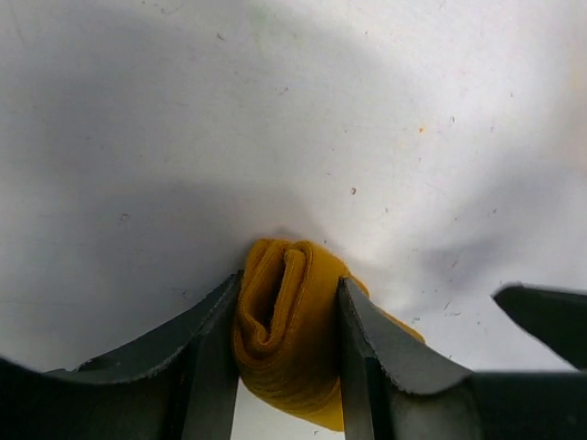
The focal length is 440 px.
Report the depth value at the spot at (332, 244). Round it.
It's 7 inches away.
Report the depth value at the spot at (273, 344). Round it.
It's 5 inches away.
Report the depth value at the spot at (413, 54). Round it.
It's 7 inches away.
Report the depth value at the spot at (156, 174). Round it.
It's 5 inches away.
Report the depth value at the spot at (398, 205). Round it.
It's 8 inches away.
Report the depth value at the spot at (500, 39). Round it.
It's 8 inches away.
